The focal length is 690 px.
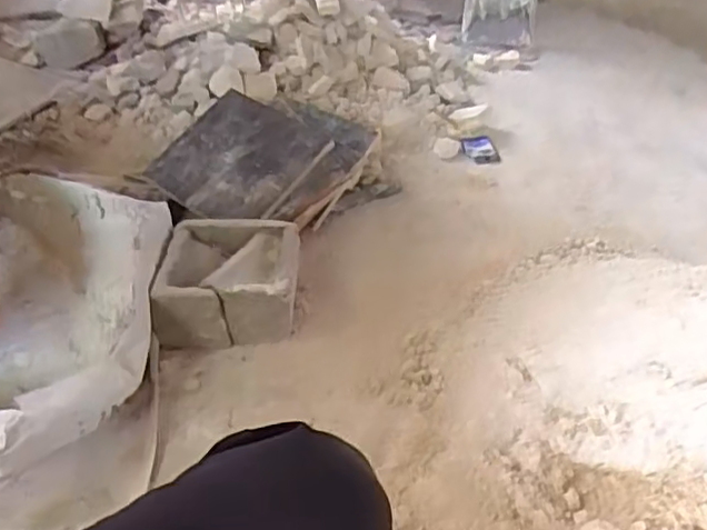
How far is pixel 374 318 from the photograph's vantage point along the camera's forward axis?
1.10 m

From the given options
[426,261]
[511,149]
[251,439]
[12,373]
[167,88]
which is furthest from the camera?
[511,149]

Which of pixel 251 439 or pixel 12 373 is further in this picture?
pixel 12 373

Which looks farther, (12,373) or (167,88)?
(167,88)

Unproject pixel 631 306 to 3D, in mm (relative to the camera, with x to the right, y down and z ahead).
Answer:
(371, 55, 902)

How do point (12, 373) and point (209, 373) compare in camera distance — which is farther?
point (209, 373)

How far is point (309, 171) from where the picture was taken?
3.740 feet

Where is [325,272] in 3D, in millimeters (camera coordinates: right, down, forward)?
(-45, 13, 1126)

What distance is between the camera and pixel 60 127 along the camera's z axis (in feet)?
4.47

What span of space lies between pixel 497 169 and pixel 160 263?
0.77 meters

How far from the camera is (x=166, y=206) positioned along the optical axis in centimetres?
109.4

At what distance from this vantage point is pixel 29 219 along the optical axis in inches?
42.35

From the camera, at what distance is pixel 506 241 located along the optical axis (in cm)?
126.7

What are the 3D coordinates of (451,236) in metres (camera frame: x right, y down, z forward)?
(0.184, -0.054, 1.288)

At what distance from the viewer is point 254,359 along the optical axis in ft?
3.23

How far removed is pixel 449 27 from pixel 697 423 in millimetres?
1622

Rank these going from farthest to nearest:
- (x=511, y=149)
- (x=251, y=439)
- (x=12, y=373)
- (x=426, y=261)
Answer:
(x=511, y=149) > (x=426, y=261) > (x=12, y=373) > (x=251, y=439)

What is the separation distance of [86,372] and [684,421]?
0.72 metres

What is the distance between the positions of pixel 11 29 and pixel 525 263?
1260 mm

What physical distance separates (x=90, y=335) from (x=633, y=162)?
115.3 cm

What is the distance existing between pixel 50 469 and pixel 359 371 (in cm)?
40.8

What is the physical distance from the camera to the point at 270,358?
986 millimetres

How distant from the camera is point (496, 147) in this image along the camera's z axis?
60.94 inches
